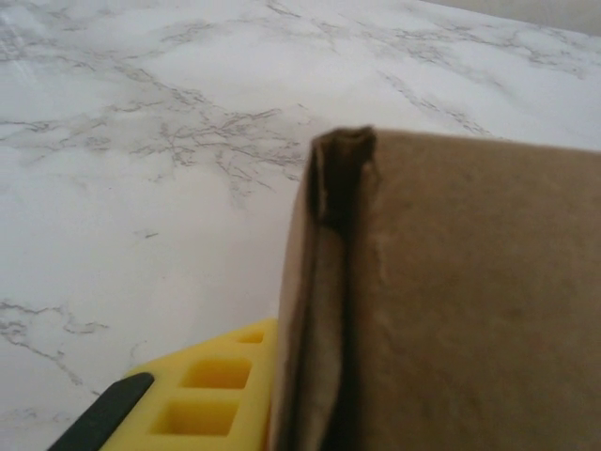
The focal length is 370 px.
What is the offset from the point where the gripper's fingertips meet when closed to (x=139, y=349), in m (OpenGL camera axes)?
(-0.075, -0.028, -0.073)

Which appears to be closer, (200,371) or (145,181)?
(200,371)

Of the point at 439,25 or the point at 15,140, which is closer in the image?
the point at 15,140

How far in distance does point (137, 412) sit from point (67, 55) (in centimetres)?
28.5

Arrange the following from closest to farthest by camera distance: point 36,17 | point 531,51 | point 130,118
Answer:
point 130,118 → point 36,17 → point 531,51

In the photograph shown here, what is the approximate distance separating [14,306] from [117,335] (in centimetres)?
5.2

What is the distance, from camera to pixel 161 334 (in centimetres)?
17.3

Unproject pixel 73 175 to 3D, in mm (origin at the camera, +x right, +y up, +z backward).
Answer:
(-130, 28, -210)

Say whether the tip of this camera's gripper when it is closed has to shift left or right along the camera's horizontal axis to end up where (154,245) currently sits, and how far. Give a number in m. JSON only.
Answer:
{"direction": "left", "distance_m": 0.077}

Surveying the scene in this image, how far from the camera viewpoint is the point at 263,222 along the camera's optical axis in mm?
207

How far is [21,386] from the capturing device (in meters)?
0.157

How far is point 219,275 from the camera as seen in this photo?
0.189 m

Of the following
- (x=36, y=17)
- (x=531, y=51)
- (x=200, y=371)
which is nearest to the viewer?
(x=200, y=371)

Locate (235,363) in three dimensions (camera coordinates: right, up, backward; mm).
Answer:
(-12, -27, -71)

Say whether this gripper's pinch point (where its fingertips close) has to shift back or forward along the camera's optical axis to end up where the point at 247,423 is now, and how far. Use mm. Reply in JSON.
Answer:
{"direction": "back", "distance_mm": 42}

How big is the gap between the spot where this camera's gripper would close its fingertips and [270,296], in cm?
9.3

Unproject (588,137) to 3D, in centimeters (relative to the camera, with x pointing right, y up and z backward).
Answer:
(21.2, 6.3, -26.6)

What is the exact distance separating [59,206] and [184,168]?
2.75 inches

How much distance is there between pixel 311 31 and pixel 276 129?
0.362 feet

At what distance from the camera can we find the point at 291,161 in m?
0.229

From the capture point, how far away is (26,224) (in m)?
0.192

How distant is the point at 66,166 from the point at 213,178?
0.279 feet

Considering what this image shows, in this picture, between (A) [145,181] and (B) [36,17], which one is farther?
(B) [36,17]

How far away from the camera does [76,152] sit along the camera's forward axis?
8.56 inches

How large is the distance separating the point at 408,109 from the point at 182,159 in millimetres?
159

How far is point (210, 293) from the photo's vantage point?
0.184 m

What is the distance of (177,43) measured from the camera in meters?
0.272
